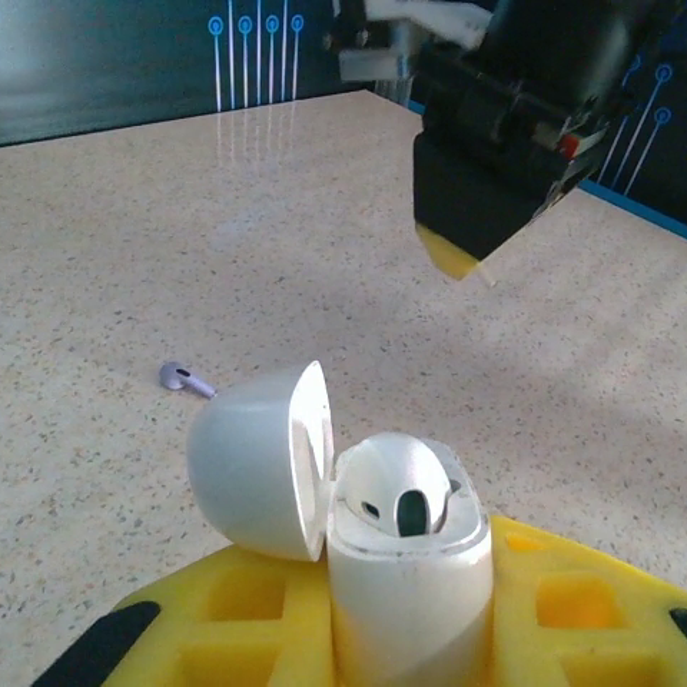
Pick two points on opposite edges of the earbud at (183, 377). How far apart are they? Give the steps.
Physical size ≈ 2.7 cm
Opposite edges: (159, 372), (208, 384)
Apparent size = √((208 - 159)² + (384 - 372)²) = 50 px
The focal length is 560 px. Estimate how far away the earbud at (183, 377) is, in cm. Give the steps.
Distance from the camera = focal length × physical size / apparent size = 560 × 2.7 / 50 = 30.2 cm
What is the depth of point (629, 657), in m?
0.05
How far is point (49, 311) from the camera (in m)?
0.33
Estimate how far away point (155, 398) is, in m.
0.30
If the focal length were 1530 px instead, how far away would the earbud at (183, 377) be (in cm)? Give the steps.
Distance from the camera = focal length × physical size / apparent size = 1530 × 2.7 / 50 = 82.6 cm
